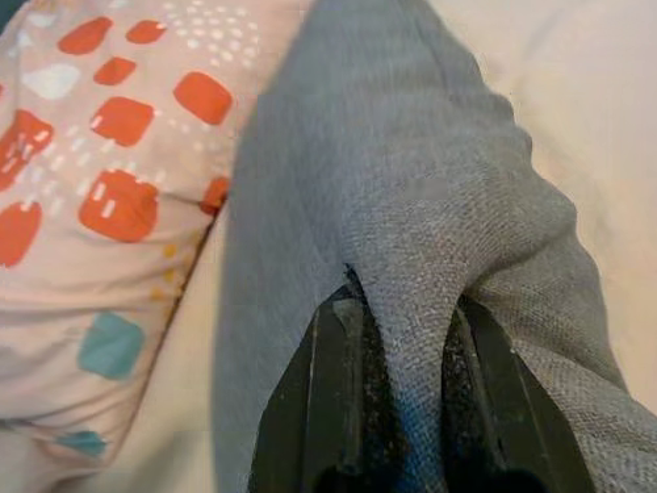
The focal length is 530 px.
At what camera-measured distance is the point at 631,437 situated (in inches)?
3.52

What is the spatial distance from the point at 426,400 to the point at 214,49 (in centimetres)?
57.3

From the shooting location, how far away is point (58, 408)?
40.9 cm

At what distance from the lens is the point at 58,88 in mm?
522

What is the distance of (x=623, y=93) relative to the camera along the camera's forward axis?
0.430 m

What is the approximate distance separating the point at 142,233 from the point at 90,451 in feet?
0.579

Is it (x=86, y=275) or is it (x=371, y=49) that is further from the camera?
(x=86, y=275)

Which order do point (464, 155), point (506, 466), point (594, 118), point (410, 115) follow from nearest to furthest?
point (506, 466) < point (464, 155) < point (410, 115) < point (594, 118)

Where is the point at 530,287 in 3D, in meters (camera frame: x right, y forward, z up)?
(0.042, 0.111, -0.009)

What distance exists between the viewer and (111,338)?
42.4cm

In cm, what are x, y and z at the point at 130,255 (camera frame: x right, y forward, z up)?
(-16.6, 44.8, -0.7)

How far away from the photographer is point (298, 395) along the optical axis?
0.073 m

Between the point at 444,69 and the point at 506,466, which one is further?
the point at 444,69

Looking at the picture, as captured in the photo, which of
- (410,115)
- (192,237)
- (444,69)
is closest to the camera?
(410,115)

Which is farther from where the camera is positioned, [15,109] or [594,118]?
[15,109]

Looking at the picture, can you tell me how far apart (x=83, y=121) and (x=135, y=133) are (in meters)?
0.050

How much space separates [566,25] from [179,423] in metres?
0.513

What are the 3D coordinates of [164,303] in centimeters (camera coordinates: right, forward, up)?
(-14.2, 46.4, -4.9)

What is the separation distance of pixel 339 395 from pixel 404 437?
12 mm

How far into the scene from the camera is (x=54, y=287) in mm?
422

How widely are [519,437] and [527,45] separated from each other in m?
0.537

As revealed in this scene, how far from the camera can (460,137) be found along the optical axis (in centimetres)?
13.0

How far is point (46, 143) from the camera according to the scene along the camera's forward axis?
47.8 centimetres
